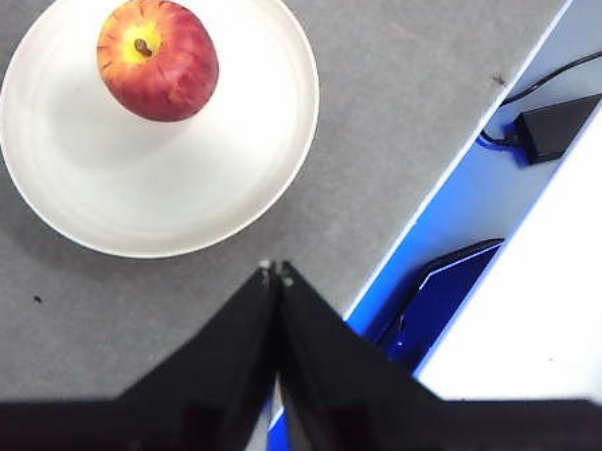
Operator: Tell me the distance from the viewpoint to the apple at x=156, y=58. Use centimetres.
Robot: Roughly 33.2 centimetres from the viewpoint.
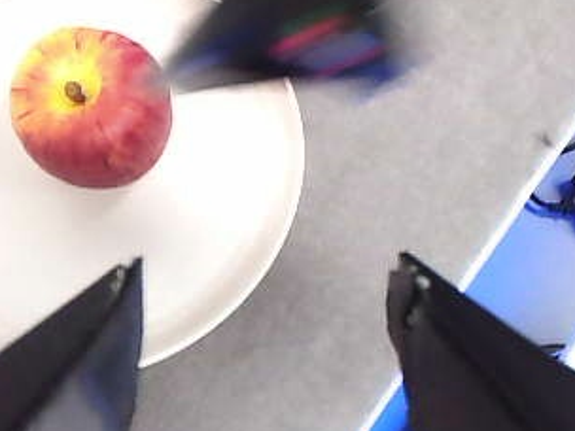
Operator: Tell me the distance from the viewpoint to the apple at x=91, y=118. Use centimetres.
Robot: Roughly 34.6 centimetres from the viewpoint.
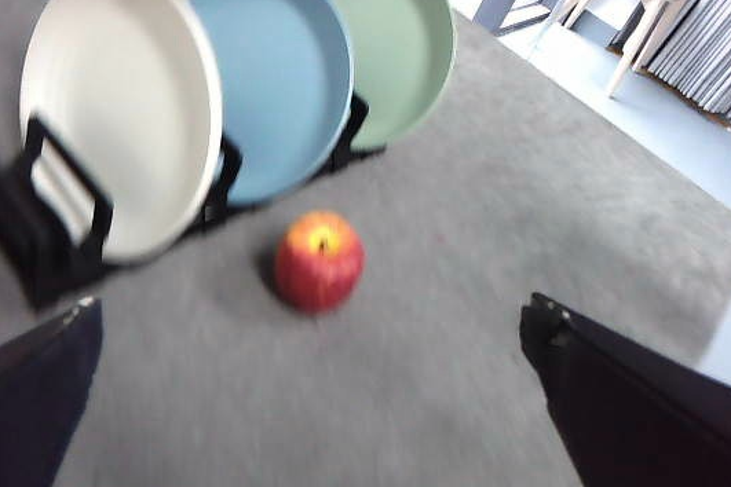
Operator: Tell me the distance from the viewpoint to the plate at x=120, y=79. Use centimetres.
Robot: Roughly 48.4 centimetres from the viewpoint.
